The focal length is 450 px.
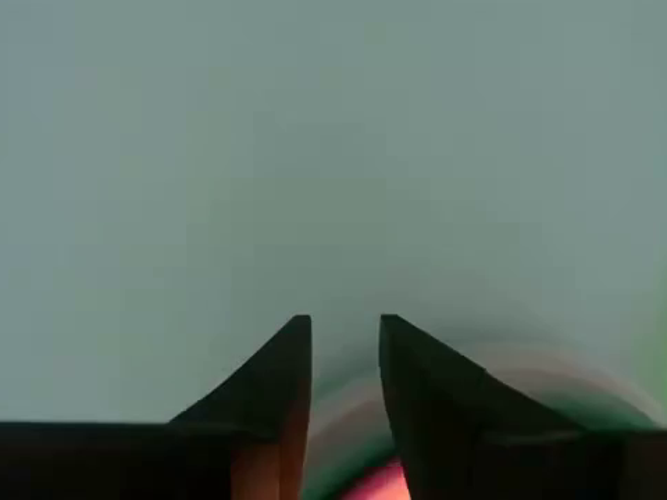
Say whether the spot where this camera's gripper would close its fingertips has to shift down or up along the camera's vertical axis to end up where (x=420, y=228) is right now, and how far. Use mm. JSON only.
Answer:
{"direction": "up", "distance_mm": 30}

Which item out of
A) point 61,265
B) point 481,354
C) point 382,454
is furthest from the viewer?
point 481,354

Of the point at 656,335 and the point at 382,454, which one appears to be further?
the point at 656,335

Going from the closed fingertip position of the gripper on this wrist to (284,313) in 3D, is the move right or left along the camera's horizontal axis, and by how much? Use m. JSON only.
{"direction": "left", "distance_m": 0.023}

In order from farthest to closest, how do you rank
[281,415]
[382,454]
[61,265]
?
1. [382,454]
2. [61,265]
3. [281,415]

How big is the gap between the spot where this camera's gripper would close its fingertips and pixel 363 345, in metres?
0.092

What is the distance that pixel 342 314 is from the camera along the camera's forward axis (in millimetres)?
195

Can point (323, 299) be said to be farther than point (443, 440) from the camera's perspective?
Yes

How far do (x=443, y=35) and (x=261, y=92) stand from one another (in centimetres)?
8.2

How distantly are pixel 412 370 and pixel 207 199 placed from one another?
0.405 ft

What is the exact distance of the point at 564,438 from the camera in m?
0.044

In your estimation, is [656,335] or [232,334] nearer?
[232,334]

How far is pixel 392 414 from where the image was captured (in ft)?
0.308

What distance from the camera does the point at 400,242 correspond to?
0.651ft

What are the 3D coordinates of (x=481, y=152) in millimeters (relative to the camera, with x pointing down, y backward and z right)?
(-43, -204, 65)

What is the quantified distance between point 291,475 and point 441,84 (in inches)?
6.88

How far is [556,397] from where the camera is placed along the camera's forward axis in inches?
8.21

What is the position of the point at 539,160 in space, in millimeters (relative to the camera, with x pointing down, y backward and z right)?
(-40, -210, 93)

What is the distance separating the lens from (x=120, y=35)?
0.544ft

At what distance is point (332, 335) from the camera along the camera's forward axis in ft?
0.639

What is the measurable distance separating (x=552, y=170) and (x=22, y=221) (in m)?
0.225

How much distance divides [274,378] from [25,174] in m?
0.149

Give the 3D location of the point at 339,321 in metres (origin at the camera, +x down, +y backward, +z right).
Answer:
(0.031, -0.195, 0.002)

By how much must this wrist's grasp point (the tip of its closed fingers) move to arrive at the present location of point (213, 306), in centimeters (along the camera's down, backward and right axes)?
(0.3, -7.2, -5.2)

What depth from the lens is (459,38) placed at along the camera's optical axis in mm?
197

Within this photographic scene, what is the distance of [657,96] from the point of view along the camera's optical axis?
8.73 inches

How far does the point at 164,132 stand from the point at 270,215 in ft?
0.173
